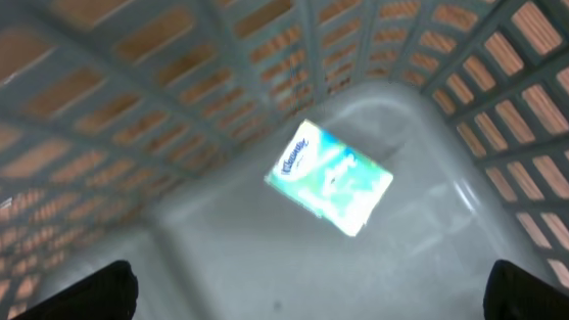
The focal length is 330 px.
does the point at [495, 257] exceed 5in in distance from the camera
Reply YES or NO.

YES

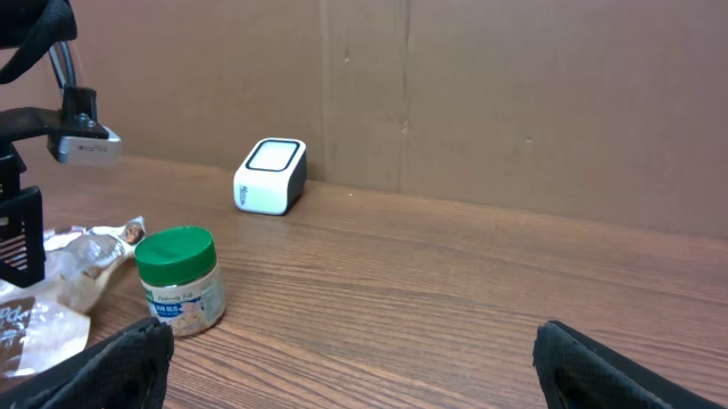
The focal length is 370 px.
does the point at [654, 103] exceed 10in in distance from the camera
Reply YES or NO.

YES

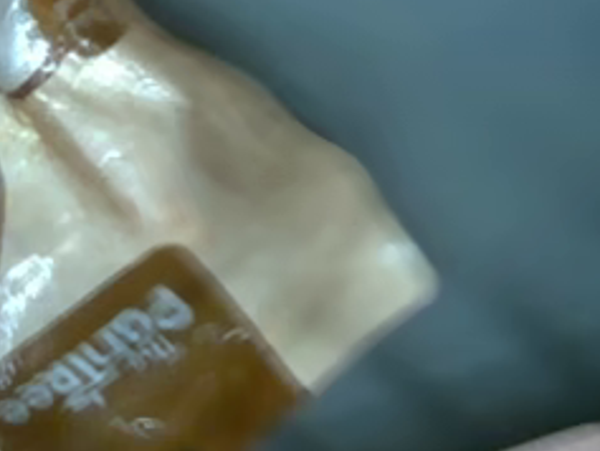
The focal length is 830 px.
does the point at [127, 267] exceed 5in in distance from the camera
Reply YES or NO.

YES

